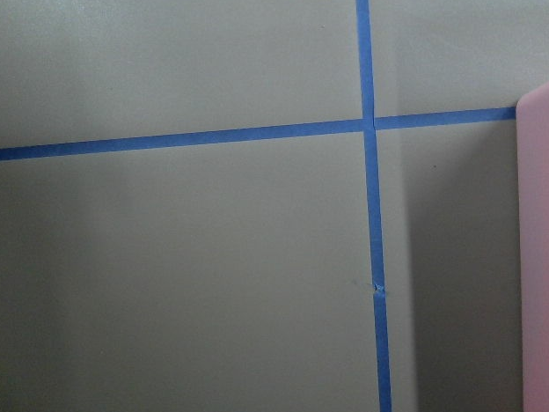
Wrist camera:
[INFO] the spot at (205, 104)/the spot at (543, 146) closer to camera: spot at (543, 146)
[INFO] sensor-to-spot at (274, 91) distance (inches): 12.8
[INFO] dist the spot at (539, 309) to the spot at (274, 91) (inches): 10.1
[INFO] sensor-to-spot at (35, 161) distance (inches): 13.4
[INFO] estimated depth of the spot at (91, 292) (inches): 13.6
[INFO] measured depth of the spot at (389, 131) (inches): 12.7
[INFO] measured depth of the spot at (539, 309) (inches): 11.6
